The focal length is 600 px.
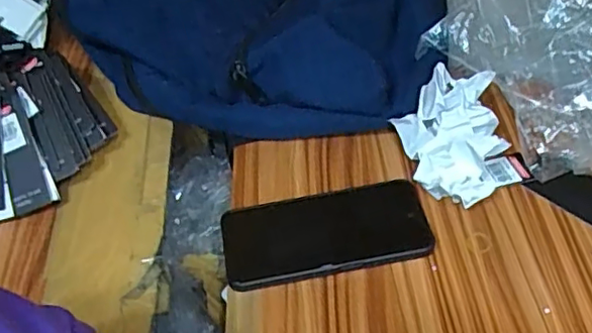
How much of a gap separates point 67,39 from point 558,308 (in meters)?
0.624

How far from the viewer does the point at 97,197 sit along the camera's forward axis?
1.855 ft

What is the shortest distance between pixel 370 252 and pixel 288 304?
7.8 cm

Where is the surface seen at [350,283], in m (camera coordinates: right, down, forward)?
(0.044, 0.095, 0.492)

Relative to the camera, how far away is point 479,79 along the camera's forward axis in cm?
57.1

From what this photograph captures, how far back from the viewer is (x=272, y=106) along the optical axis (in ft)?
1.910

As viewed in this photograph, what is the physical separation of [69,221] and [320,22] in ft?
0.961

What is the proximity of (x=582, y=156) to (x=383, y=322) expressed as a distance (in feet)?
0.665

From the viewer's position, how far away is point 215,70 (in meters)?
0.582

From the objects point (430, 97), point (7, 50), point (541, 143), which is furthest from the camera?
point (7, 50)

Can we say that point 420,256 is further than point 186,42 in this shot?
No

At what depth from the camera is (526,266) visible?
48.4 cm

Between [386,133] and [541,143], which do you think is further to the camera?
[386,133]

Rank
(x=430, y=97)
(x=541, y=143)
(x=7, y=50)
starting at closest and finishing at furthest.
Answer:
(x=541, y=143) < (x=430, y=97) < (x=7, y=50)

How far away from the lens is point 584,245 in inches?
19.48

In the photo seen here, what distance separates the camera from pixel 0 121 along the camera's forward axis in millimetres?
553

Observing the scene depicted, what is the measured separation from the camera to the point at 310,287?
1.602 feet

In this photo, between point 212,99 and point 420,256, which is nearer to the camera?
point 420,256

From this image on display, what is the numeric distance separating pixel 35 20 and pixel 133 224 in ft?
0.991

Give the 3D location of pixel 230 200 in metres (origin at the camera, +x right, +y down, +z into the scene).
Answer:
(-0.059, 0.031, 0.550)

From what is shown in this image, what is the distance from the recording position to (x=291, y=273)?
48.3cm

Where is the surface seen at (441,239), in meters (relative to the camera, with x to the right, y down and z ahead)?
(0.123, 0.062, 0.507)

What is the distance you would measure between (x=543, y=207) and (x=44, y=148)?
0.453m
